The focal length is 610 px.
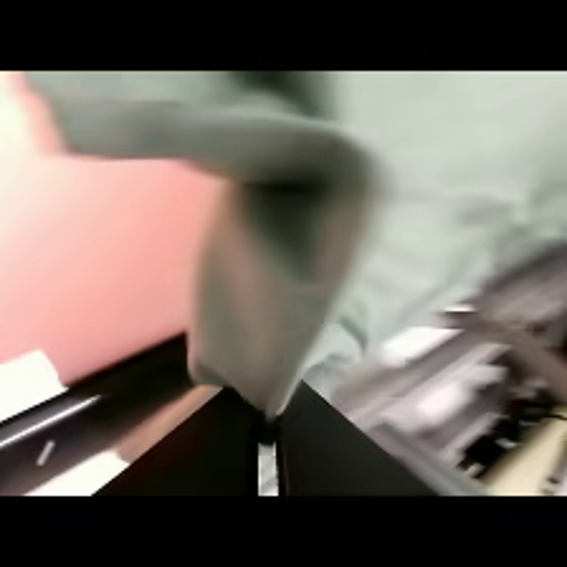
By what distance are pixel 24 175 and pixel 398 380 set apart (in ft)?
1.175

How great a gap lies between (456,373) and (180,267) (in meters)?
0.375

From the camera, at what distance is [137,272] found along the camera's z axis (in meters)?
0.260

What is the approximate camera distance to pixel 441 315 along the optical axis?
485 millimetres

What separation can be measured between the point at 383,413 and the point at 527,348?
0.146 metres

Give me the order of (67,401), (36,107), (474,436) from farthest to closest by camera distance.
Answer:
(474,436) → (67,401) → (36,107)

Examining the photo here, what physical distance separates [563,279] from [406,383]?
9.32 inches

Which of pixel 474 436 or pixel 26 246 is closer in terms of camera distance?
pixel 26 246

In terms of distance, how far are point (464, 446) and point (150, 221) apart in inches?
21.08

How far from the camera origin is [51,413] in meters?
0.266

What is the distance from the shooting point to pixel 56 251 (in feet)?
0.751

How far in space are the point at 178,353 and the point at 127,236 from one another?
3.04 inches

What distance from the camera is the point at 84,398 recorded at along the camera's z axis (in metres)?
0.274

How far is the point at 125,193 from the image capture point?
0.236m

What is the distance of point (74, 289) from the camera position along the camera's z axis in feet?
0.797

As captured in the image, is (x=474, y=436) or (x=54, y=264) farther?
(x=474, y=436)

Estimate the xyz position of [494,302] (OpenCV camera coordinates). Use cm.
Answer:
(20.9, 0.8, 55.0)

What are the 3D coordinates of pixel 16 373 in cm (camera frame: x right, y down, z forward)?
(-10.0, 3.2, 24.5)

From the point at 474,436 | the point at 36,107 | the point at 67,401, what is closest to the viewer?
the point at 36,107

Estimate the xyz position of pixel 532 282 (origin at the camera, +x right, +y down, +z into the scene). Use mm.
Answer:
(258, -11, 583)

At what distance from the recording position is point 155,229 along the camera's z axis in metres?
0.255

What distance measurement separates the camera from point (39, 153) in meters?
0.206
